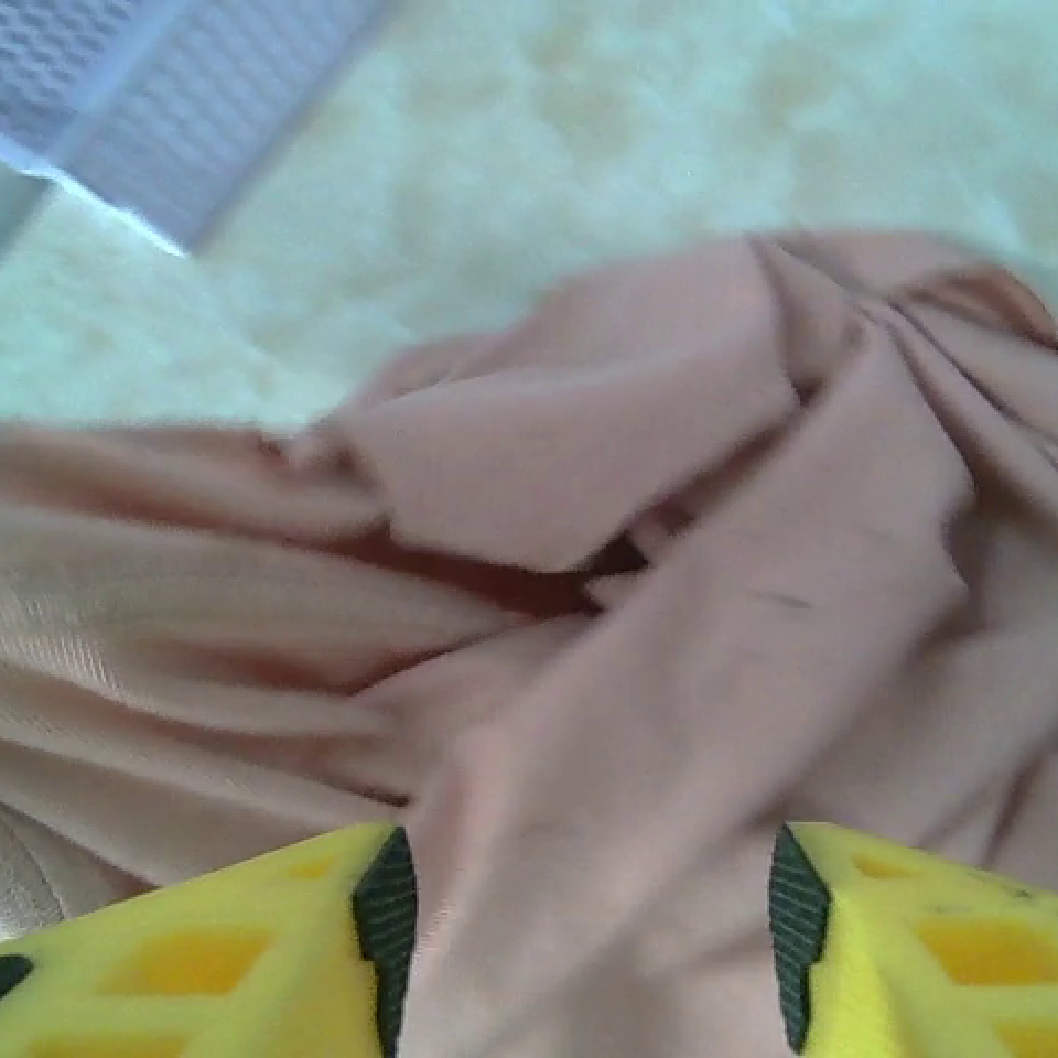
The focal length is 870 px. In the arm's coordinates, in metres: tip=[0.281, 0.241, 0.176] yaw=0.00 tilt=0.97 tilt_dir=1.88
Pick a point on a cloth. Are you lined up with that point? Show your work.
Cloth: at (796, 527)
Going straight down, the gripper lands at: (843, 919)
Offset right in the picture ≈ 0.010 m (measured in the arm's xy plane; from this camera angle, the point appears left of the landing spot)
Offset up in the picture ≈ 0.087 m
Picture right, in the arm's axes = (cos(yaw), sin(yaw)) = (cos(0.00), sin(0.00)) = (1.000, 0.000)
Picture up, in the arm's axes = (-sin(yaw), cos(yaw)) = (0.000, 1.000)
Move = offset right * picture right + offset up * picture up = 0.010 * (1.000, 0.000) + 0.087 * (0.000, 1.000) = (0.010, 0.087) m
New position = tip + move = (0.281, 0.241) + (0.010, 0.087) = (0.291, 0.328) m
Distance to move = sqrt(0.010^2 + 0.087^2) = 0.088 m
Lined up (within 0.02 m)? 0.088 >= 0.02, so no
